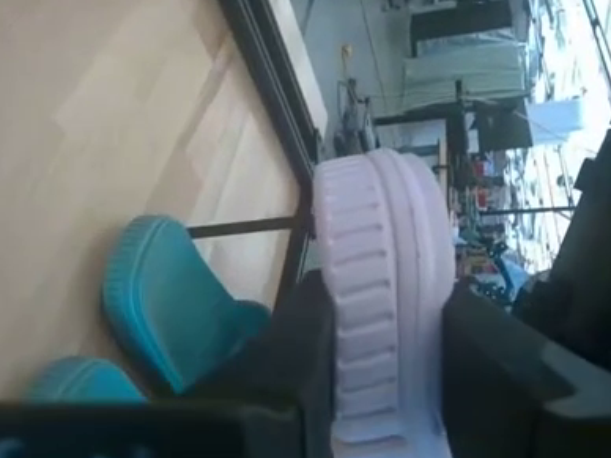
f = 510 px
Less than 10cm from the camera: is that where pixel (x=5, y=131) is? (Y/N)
N.
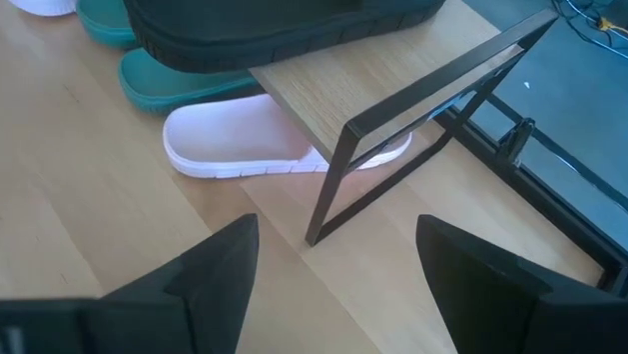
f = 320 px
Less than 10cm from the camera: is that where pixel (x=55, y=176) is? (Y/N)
N.
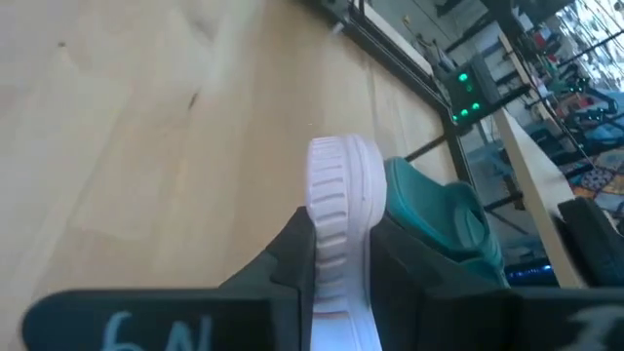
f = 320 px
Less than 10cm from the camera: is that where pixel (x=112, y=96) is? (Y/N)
N.
